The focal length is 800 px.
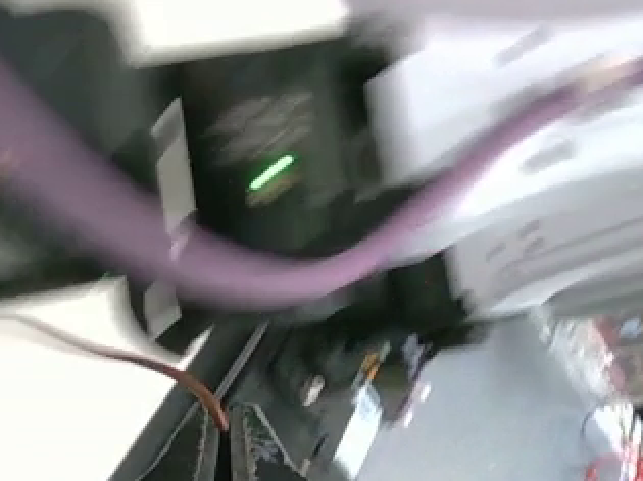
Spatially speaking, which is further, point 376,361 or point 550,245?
point 376,361

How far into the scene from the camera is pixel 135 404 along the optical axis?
1.524ft

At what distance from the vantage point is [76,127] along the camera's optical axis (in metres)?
0.158

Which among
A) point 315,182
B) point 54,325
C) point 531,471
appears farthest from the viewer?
point 531,471

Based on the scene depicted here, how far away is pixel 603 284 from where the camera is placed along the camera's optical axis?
87.2cm

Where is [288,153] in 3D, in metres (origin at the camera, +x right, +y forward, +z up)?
(-0.010, 0.234, 0.024)

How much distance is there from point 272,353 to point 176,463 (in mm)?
457

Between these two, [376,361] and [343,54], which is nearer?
[343,54]

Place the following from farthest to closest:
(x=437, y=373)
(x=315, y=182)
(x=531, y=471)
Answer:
(x=531, y=471), (x=437, y=373), (x=315, y=182)

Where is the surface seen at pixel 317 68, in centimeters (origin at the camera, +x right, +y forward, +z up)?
(-0.2, 24.1, 5.0)

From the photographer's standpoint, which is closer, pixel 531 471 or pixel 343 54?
pixel 343 54

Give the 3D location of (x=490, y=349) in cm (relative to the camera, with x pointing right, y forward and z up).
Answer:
(16.6, 80.8, -10.9)

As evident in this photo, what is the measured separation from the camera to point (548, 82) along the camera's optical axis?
9.51 inches

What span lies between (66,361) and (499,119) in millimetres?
295

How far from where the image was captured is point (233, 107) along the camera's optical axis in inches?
9.36

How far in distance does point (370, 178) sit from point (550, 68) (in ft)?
0.198

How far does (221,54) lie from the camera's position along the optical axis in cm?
24.2

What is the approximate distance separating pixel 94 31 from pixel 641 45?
16.0 cm

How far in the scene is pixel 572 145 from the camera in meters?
0.240

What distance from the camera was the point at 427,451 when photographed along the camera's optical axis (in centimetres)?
68.0

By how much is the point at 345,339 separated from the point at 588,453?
0.444 meters

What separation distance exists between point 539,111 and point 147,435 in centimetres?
32.2

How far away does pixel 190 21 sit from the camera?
60.0 centimetres
